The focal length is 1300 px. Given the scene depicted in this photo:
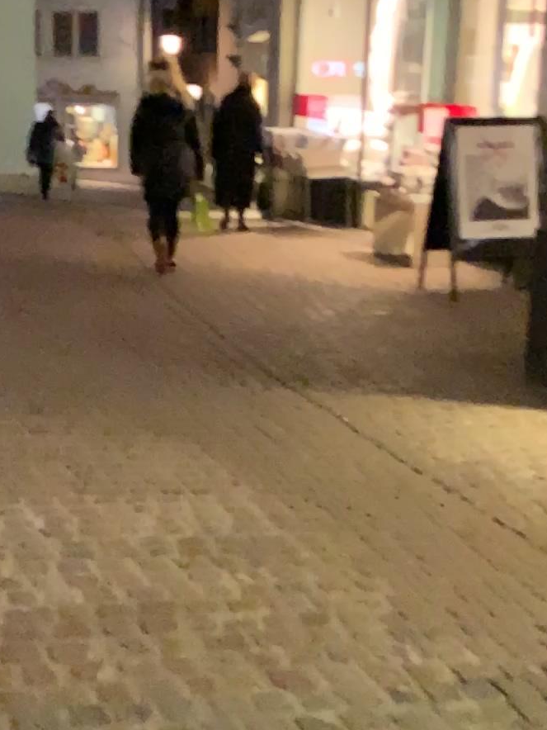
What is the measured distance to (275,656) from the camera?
3012mm

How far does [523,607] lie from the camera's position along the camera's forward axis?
3443mm

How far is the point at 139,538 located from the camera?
12.3 ft

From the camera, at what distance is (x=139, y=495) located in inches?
162

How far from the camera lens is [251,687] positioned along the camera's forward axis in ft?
9.31

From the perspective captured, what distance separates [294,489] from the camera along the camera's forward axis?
4287 mm
